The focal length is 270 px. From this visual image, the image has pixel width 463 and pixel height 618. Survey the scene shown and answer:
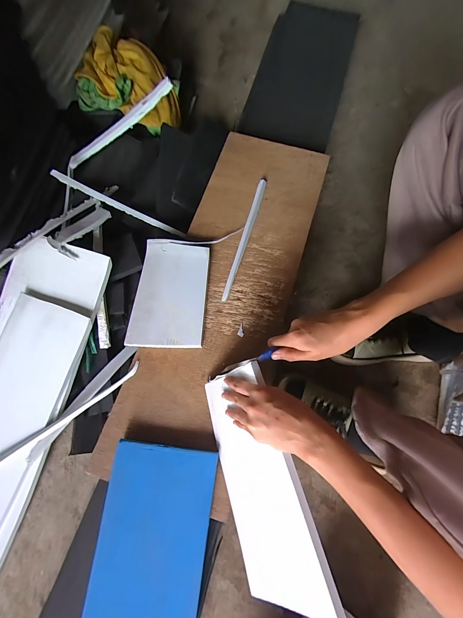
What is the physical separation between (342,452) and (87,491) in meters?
0.446

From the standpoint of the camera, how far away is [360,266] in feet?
2.049

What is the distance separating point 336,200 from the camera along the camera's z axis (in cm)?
66.4

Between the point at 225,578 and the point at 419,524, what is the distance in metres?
0.377

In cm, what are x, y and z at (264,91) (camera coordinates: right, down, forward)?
(10.4, -69.0, 85.9)

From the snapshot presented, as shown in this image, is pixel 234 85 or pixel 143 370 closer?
pixel 143 370

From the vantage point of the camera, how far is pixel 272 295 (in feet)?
1.639

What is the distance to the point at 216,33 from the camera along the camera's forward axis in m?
0.868

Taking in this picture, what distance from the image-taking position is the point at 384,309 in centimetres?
31.5

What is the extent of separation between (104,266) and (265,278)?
0.283 m

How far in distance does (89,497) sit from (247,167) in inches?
27.16

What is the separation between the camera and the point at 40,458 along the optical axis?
1.466 feet

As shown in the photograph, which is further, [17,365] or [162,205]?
[162,205]

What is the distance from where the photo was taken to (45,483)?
1.571 feet

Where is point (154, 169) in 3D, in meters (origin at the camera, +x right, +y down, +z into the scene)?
(-0.163, -0.295, 0.574)

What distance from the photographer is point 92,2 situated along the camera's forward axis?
0.568m

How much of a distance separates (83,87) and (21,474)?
72.9cm

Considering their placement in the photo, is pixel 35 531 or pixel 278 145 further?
pixel 278 145

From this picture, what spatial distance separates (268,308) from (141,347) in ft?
0.762

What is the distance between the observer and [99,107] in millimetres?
571

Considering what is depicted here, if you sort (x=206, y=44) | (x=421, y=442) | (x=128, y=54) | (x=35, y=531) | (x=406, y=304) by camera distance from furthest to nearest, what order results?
(x=206, y=44), (x=128, y=54), (x=35, y=531), (x=406, y=304), (x=421, y=442)

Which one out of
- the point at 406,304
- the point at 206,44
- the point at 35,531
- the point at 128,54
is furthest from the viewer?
the point at 206,44

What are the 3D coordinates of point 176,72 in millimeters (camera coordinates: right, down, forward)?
(-138, -596, 684)
